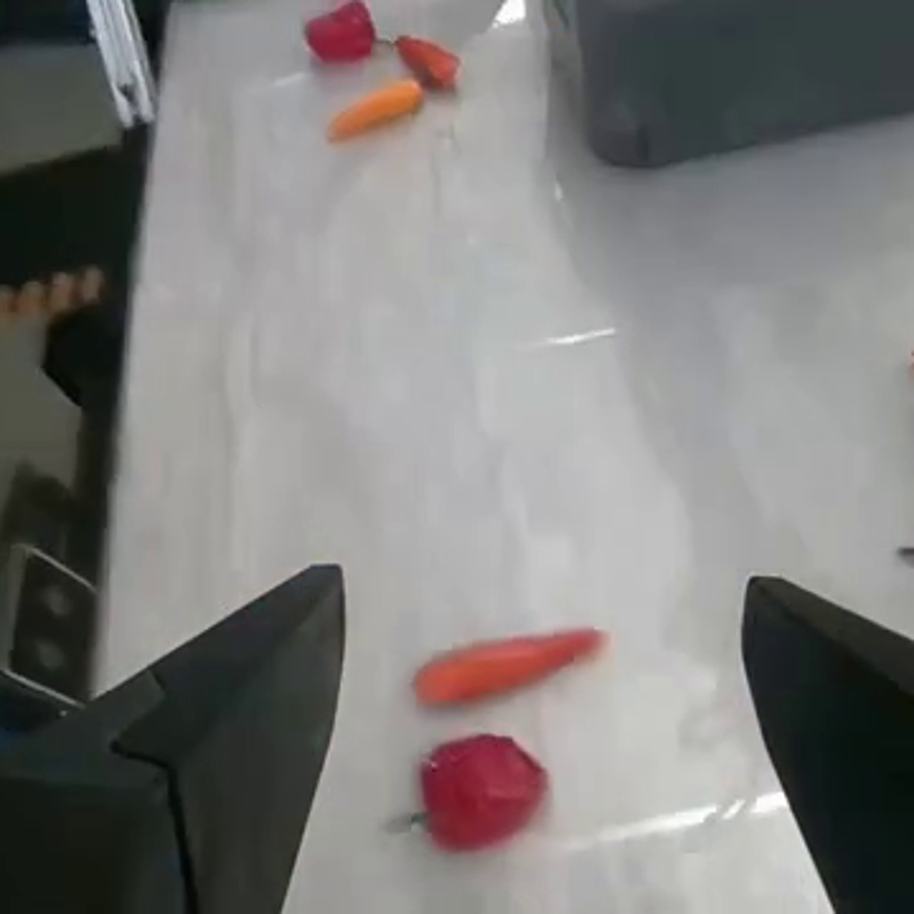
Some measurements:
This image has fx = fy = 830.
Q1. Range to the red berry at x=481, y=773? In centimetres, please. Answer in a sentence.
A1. Seen from the camera, the red berry at x=481, y=773 lies at a depth of 22.2 centimetres.

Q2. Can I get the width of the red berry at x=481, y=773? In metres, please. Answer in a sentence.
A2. From the image, the width of the red berry at x=481, y=773 is estimated at 0.035 metres.

